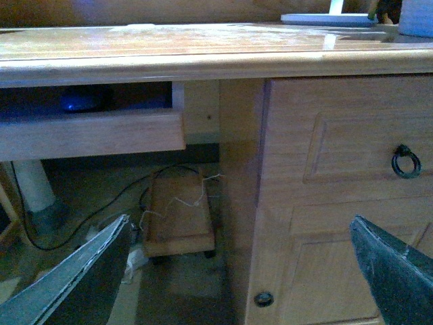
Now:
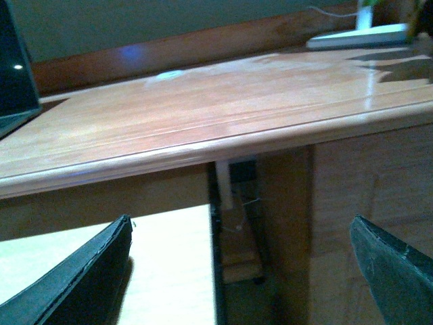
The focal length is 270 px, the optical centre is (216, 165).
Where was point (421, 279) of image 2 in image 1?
on the gripper
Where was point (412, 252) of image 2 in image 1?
on the gripper
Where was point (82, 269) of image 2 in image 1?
on the gripper
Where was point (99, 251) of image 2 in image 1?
on the gripper
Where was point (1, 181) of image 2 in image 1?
out of view
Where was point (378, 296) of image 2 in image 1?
on the gripper
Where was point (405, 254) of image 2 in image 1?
on the gripper
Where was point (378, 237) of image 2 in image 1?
on the gripper
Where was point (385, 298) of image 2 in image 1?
on the gripper
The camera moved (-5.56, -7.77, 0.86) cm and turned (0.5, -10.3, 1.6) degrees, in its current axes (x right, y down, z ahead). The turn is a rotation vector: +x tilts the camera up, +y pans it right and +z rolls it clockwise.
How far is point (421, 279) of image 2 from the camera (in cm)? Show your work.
In image 1: it moves with the camera, so can't triangulate
Depth ≈ 7.0 cm
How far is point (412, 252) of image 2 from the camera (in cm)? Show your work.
In image 1: it moves with the camera, so can't triangulate
Depth ≈ 7.8 cm
